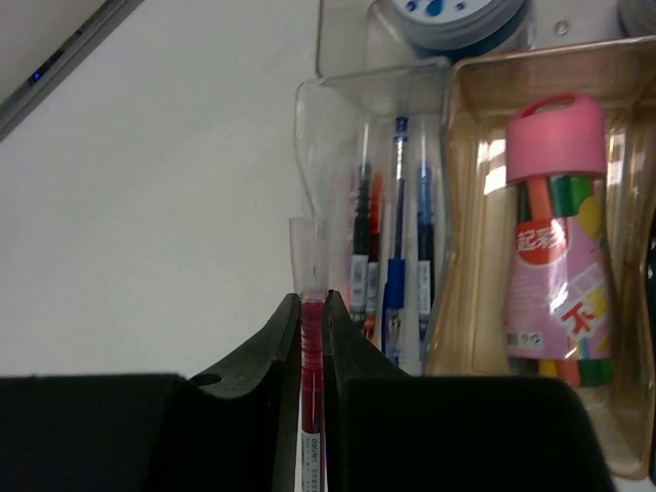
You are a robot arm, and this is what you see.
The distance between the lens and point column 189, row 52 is thirteen inches.
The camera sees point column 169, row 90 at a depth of thirteen inches.
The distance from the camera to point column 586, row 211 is seven inches.
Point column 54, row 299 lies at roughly sixteen inches from the camera.
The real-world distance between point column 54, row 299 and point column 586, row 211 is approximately eighteen inches.
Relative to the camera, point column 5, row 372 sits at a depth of eighteen inches.
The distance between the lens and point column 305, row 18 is eleven inches.
